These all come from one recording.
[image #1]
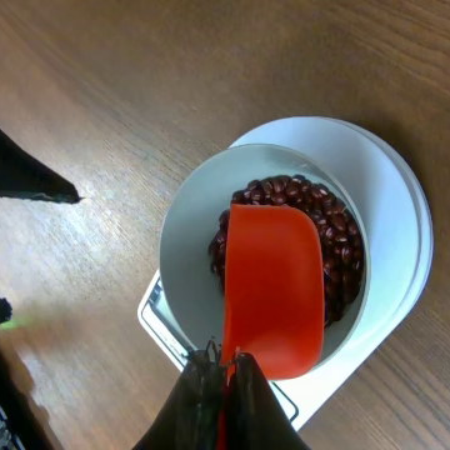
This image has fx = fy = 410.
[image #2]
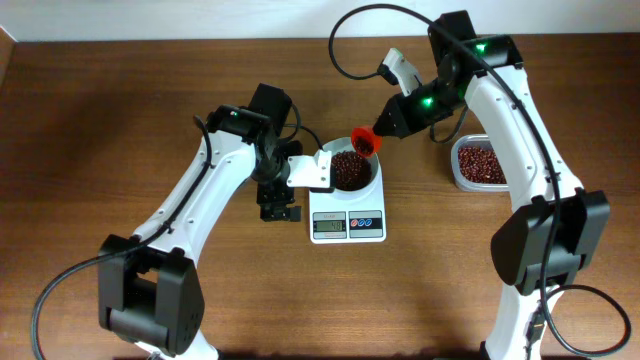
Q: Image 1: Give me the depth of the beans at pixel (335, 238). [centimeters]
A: Approx. 21.9cm.
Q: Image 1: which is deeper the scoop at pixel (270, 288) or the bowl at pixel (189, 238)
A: The bowl.
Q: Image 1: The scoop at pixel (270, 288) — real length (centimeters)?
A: Approx. 5.1cm.
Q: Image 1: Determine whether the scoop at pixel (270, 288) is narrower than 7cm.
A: Yes.
